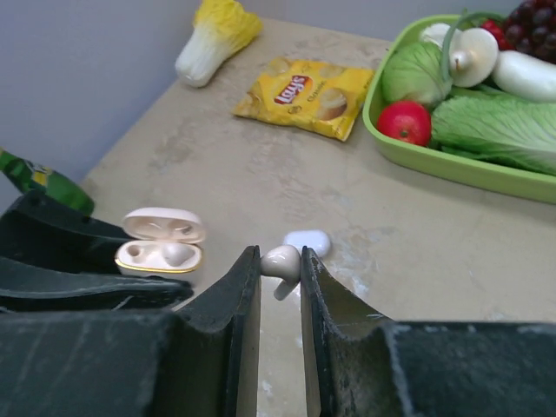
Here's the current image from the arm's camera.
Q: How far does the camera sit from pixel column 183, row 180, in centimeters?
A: 61.2 cm
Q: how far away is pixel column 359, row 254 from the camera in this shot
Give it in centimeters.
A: 47.1 cm
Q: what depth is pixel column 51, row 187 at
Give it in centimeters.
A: 54.4 cm
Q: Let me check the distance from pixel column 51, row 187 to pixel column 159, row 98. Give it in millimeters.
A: 310 mm
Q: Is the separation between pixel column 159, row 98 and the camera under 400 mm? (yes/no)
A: no
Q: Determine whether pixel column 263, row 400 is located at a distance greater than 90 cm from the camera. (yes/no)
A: no
